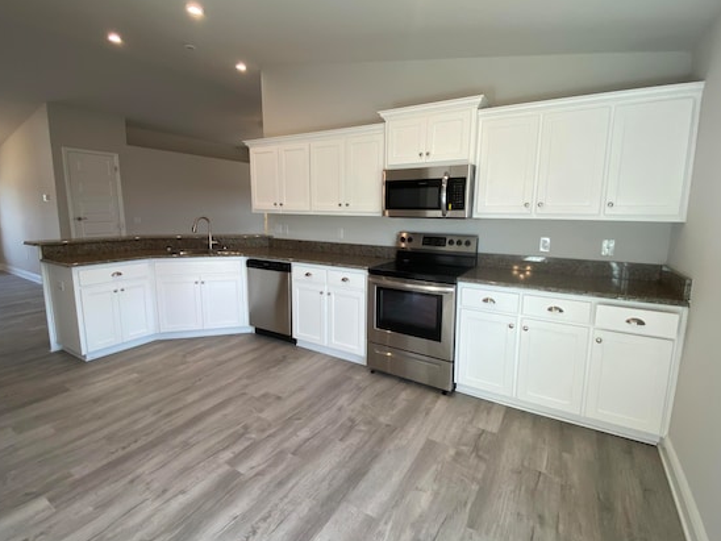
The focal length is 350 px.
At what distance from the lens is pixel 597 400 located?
2304 millimetres

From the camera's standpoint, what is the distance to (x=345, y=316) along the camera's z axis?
3310mm

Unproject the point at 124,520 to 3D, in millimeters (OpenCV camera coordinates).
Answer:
(-1124, 1189, 1696)

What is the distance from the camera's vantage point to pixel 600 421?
2331 mm

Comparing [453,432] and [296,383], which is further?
[296,383]

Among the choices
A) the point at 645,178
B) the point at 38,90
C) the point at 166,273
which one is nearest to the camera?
the point at 645,178

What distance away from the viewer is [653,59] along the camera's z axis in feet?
7.78

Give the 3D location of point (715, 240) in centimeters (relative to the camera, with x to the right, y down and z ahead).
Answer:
(181, -16, 176)

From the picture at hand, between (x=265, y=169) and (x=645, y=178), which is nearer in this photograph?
(x=645, y=178)

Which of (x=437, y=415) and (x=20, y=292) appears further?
(x=20, y=292)

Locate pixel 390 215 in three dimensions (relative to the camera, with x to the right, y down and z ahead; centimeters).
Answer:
(27, -51, 317)

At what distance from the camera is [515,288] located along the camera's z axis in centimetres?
246

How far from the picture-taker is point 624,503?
1808 millimetres

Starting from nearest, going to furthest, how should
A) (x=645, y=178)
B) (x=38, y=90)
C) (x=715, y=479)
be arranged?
(x=715, y=479), (x=645, y=178), (x=38, y=90)

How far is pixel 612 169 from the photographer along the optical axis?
2313mm

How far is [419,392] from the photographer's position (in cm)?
288

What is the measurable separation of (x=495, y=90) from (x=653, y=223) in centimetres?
159

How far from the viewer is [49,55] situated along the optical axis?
14.4ft

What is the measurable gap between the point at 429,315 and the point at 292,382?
4.26ft

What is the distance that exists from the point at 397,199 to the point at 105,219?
19.5ft

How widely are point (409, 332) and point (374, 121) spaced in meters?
2.16

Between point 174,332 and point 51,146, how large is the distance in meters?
4.28

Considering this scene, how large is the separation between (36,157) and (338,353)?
6.65 m
